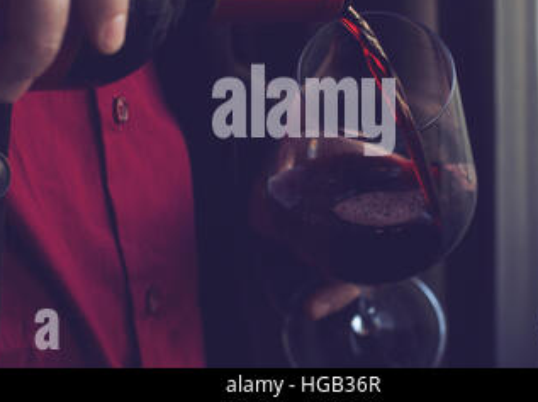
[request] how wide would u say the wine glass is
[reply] 10.7 centimetres, roughly.
